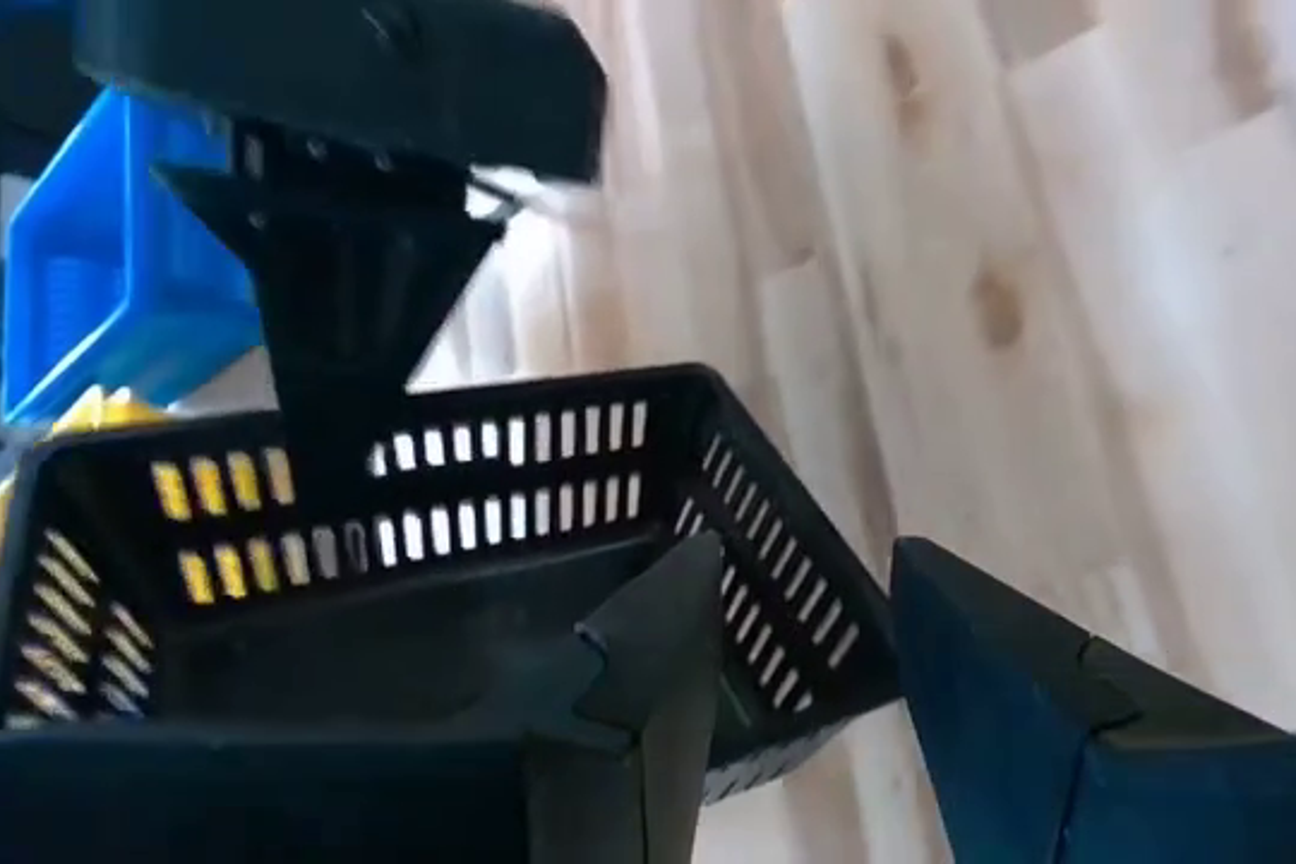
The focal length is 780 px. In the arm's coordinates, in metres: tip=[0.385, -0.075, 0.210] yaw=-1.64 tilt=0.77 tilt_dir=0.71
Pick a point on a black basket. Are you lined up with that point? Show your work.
Black basket: at (219, 608)
Going straight down, the gripper lands at: (1117, 570)
Error right in the picture ≈ -0.246 m
Error up in the picture ≈ -0.011 m
Picture right, in the arm's axes = (cos(yaw), sin(yaw)) = (cos(-1.64), sin(-1.64)) = (-0.069, -0.998)
Picture up, in the arm's axes = (-sin(yaw), cos(yaw)) = (0.998, -0.069)
Move = error right × picture right + error up × picture up = -0.246 × (-0.069, -0.998) + (-0.011) × (0.998, -0.069) = (0.006, 0.246) m
New position = tip + move = (0.385, -0.075) + (0.006, 0.246) = (0.391, 0.171) m
Distance to move = √(0.006² + 0.246²) = 0.246 m
Lined up (within 0.02 m)? 0.246 ≥ 0.02, so no
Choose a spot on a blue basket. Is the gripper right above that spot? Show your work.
Blue basket: at (128, 296)
Going straight down, the gripper lands at: (1117, 570)
Error right in the picture ≈ -0.308 m
Error up in the picture ≈ 0.108 m
Picture right, in the arm's axes = (cos(yaw), sin(yaw)) = (cos(-1.64), sin(-1.64)) = (-0.069, -0.998)
Picture up, in the arm's axes = (-sin(yaw), cos(yaw)) = (0.998, -0.069)
Move = error right × picture right + error up × picture up = -0.308 × (-0.069, -0.998) + 0.108 × (0.998, -0.069) = (0.129, 0.300) m
New position = tip + move = (0.385, -0.075) + (0.129, 0.300) = (0.514, 0.225) m
Distance to move = √(0.129² + 0.300²) = 0.327 m
Lined up (within 0.02 m)? 0.327 ≥ 0.02, so no
